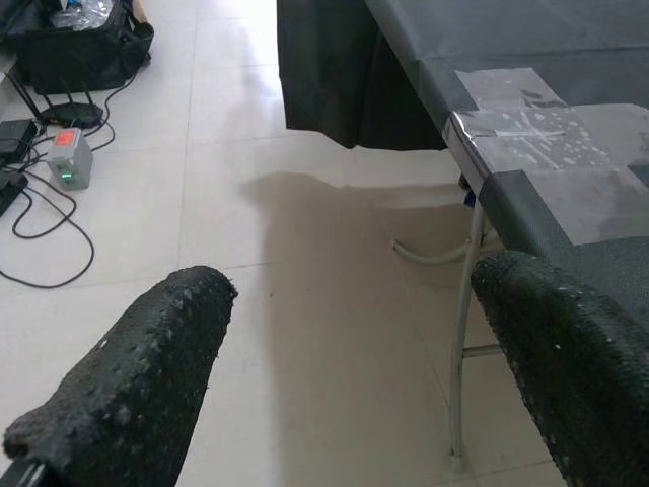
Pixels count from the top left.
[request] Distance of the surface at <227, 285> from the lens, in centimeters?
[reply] Looks like 10.0 centimeters.
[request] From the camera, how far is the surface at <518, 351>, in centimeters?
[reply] The depth is 8.1 centimeters.
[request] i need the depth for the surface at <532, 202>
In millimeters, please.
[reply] Its depth is about 205 millimeters.
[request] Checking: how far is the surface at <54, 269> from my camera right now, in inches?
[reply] Depth: 37.5 inches.
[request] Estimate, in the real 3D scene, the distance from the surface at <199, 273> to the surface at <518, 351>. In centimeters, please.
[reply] Approximately 6.8 centimeters.
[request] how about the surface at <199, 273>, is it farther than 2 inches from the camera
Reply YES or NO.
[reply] YES.
